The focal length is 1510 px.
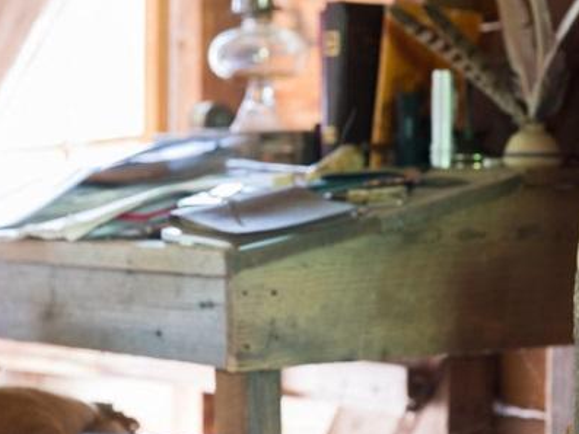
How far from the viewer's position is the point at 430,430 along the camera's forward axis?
339 centimetres

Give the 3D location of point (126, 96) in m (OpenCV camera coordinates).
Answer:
(-0.49, -0.36, 4.58)

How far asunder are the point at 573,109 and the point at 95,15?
2210 mm

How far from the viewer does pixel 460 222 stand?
2.55 metres

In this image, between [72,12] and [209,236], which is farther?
[72,12]

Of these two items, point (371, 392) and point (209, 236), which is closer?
point (209, 236)

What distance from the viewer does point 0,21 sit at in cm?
399

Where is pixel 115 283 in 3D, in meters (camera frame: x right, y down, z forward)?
(-0.29, 0.11, 2.53)

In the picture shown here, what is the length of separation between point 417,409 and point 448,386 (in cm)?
12

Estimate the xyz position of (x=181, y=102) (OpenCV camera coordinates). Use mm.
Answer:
(-283, -300, 3961)

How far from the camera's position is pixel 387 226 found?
7.88 ft

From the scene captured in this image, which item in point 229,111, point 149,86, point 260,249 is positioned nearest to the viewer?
point 260,249

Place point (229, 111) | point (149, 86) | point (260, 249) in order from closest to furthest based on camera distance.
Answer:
point (260, 249), point (229, 111), point (149, 86)

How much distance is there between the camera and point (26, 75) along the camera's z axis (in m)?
4.28

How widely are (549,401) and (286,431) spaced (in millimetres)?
854

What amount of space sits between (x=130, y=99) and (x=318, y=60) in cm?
99

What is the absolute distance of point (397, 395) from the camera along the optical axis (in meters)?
3.45

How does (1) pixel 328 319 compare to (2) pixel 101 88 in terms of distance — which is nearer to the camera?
(1) pixel 328 319

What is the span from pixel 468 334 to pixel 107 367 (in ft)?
6.25

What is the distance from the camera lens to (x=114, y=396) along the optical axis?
4.62 m

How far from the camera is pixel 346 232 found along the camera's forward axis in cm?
236

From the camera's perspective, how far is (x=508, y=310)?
2657 mm

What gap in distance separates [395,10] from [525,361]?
0.92 m
